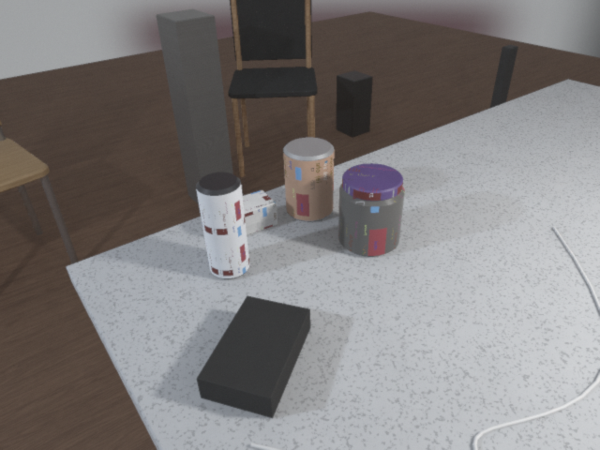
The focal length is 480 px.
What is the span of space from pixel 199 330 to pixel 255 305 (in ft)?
0.244

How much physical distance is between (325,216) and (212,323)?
258 mm

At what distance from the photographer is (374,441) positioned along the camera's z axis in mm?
435

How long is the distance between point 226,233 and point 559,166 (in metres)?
0.632

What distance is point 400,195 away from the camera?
62.3 centimetres

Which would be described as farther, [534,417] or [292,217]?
[292,217]

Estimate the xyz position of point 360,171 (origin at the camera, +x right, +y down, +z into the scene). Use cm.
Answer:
(8.1, -7.2, 64.4)

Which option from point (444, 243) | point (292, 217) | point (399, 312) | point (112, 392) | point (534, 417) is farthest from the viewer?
point (112, 392)

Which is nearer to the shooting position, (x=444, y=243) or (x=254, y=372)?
(x=254, y=372)

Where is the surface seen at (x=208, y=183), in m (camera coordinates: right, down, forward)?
(-0.108, -0.049, 0.566)

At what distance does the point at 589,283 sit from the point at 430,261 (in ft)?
0.629

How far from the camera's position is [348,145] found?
2.873 meters

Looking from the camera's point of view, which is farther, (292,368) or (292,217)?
(292,217)

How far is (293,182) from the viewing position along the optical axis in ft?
2.294

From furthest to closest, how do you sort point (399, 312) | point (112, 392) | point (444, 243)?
point (112, 392)
point (444, 243)
point (399, 312)

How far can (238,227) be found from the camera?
58.8cm

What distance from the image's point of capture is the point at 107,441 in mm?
1327

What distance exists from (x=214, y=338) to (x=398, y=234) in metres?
0.284

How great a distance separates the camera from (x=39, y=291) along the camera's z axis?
1.855 metres

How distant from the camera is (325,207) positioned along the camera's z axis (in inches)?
28.54

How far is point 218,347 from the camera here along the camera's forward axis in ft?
1.609

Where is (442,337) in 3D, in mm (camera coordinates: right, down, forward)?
(159, 125, 535)

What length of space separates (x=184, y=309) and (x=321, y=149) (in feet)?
0.960
